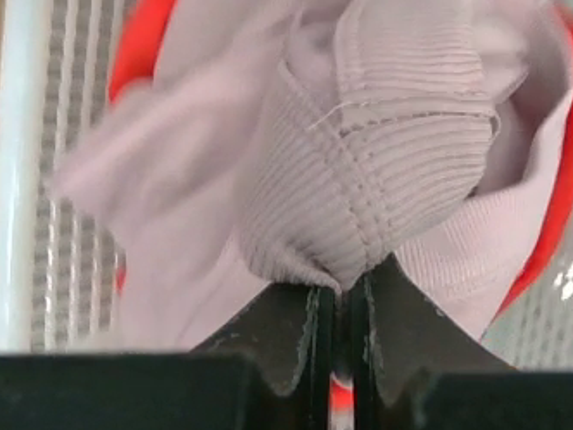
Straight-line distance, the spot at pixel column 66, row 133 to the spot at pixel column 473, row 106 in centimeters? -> About 23.2 centimetres
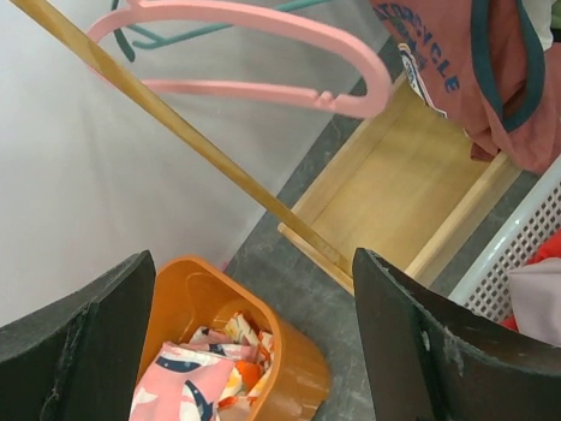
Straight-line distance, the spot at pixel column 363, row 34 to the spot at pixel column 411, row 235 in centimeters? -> About 40.8 centimetres
